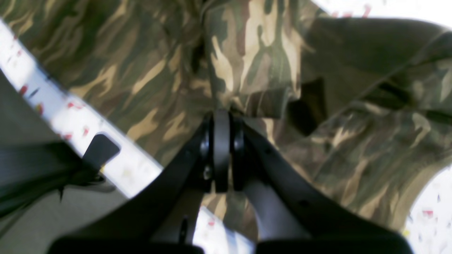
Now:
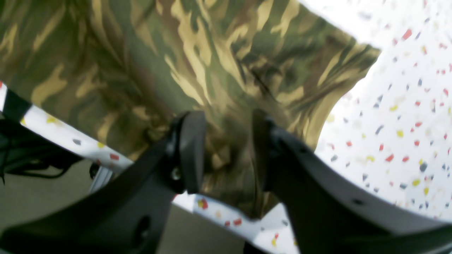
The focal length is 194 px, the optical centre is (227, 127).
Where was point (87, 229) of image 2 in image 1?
on the gripper
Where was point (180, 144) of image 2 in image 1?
on the gripper
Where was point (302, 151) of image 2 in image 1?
on the gripper
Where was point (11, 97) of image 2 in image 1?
[94, 142]
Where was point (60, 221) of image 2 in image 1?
on the gripper
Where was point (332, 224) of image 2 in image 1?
on the gripper
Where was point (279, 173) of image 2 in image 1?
on the gripper
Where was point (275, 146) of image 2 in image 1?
on the gripper
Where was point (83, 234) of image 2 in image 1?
on the gripper
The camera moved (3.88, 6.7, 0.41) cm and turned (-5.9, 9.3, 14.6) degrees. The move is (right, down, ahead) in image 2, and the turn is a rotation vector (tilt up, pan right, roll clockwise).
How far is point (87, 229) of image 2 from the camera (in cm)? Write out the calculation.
Same point in image 1: it moves with the camera, so can't triangulate
Estimated depth ~ 4.6 cm
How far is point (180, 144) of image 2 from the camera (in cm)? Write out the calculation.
Same point in image 1: it moves with the camera, so can't triangulate
Estimated depth ~ 8.7 cm
